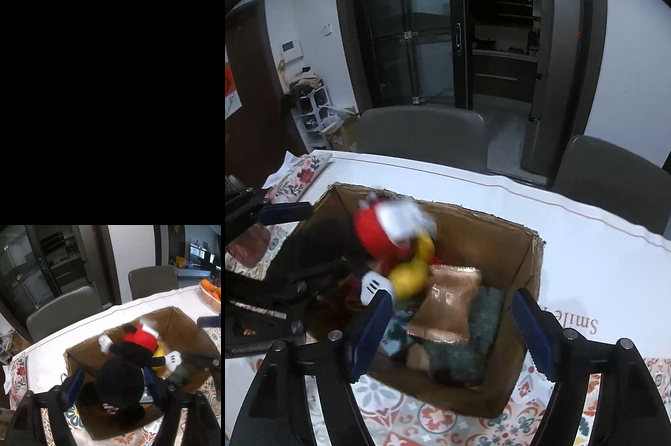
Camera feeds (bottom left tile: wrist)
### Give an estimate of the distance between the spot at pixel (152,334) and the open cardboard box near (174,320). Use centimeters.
~13 cm

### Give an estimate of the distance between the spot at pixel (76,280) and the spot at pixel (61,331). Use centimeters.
~285 cm

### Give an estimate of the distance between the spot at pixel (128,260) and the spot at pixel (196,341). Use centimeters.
~124 cm

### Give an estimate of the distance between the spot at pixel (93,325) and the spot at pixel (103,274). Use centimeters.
~118 cm

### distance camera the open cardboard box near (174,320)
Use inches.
~8 in

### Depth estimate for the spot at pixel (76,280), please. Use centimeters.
~264 cm

